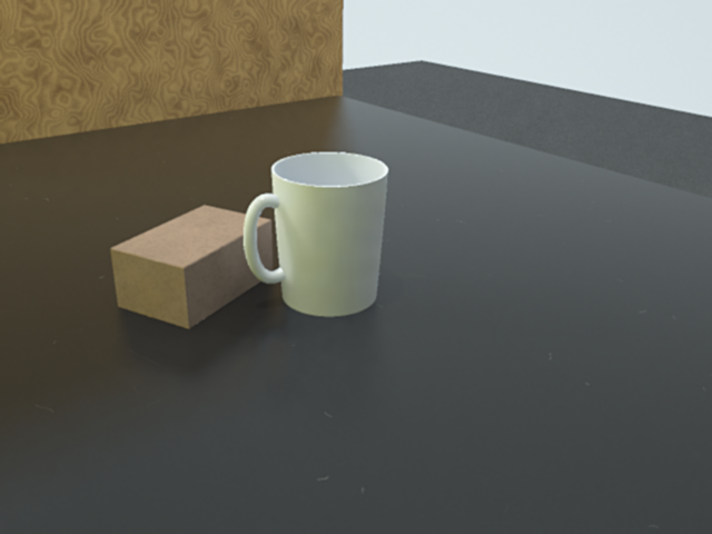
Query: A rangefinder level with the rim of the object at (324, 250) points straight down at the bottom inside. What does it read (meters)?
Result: 0.105 m
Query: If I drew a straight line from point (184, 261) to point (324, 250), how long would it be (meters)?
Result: 0.107 m
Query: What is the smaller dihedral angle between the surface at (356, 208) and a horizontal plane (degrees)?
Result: 88°
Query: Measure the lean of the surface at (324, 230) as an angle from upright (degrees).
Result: 3°
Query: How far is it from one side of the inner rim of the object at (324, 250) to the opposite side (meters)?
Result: 0.090 m
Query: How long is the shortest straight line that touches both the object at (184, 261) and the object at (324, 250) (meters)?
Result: 0.019 m
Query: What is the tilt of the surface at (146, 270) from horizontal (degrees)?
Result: 90°
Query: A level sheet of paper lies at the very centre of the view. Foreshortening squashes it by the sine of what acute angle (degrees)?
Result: 25°
